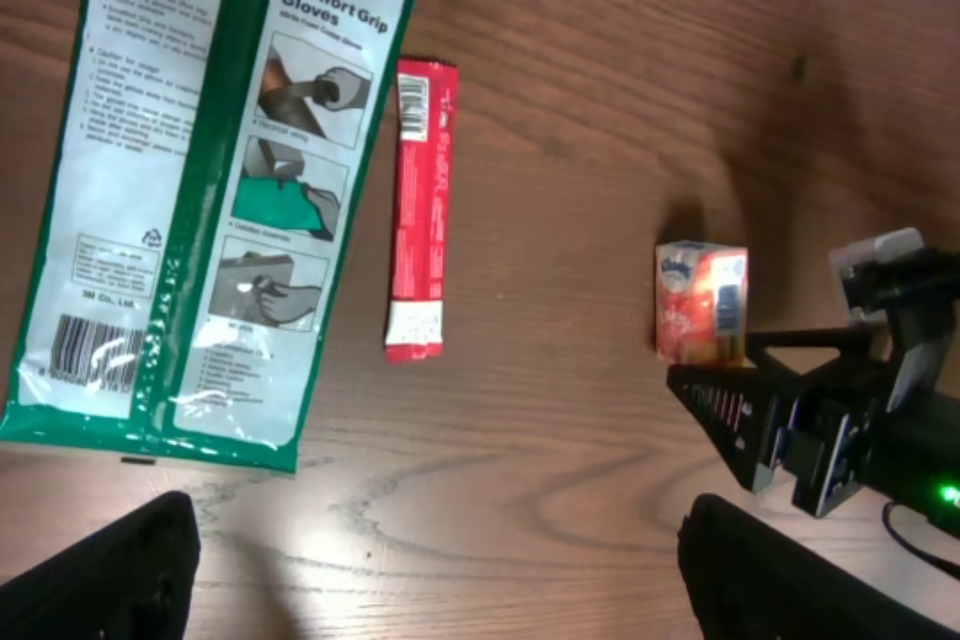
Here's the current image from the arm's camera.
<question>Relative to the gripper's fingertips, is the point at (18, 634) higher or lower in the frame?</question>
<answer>lower</answer>
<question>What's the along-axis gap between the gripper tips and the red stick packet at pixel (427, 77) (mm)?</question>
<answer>247mm</answer>
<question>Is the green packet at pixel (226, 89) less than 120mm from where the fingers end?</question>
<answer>no</answer>
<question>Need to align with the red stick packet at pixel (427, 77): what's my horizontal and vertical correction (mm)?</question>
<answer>left: 4mm; up: 55mm</answer>
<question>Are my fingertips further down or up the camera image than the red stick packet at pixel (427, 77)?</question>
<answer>down</answer>
